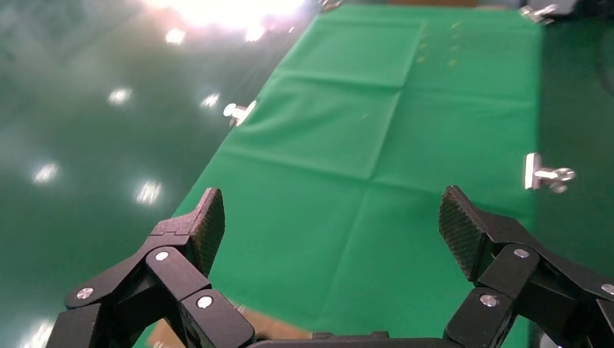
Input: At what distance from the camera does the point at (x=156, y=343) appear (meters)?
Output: Roughly 0.478 m from the viewpoint.
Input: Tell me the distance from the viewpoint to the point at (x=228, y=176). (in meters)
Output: Approximately 0.658 m.
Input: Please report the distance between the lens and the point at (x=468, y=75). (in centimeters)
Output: Roughly 79.0 cm.
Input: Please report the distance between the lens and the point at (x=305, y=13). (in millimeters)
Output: The depth is 1023 mm.
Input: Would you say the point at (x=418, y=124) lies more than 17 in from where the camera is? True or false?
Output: True.
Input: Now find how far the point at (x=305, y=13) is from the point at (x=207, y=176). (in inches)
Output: I get 25.0 in.
